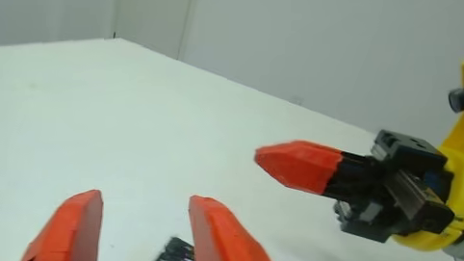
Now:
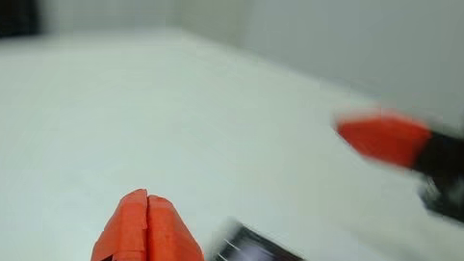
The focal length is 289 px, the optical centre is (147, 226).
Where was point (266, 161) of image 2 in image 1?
[204, 176]
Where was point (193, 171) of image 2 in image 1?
[135, 192]
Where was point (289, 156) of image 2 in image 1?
[225, 170]
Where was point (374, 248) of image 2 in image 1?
[303, 258]
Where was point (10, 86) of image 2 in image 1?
out of view
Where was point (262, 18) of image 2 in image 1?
[197, 30]
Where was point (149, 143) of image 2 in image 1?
[89, 164]
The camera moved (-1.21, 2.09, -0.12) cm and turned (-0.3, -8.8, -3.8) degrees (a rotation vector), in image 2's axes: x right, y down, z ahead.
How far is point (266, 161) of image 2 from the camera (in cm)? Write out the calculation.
Same point in image 1: (204, 176)
Lens distortion: small
Corrected for the turn = (204, 176) rotated by (0.3, 8.8, 3.8) degrees = (255, 178)
Parallax in y = 178 − 161 = 17 px
Pixels from centre = 178 − 226 = -48 px
Depth = (focal length × move down − pixels from centre × move ahead) / parallax = (289 × 2.09 − (-48) × (-0.12)) / 17 = (604.01 − 5.76) / 17 = 598.25 / 17 = 35.2 cm
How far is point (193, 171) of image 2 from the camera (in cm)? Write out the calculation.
Same point in image 1: (135, 192)
Lens distortion: small
Corrected for the turn = (135, 192) rotated by (0.3, 8.8, 3.8) degrees = (182, 191)
Parallax in y = 191 − 171 = 20 px
Pixels from centre = 191 − 226 = -35 px
Depth = (focal length × move down − pixels from centre × move ahead) / parallax = (289 × 2.09 − (-35) × (-0.12)) / 20 = (604.01 − 4.2) / 20 = 599.81 / 20 = 30.0 cm
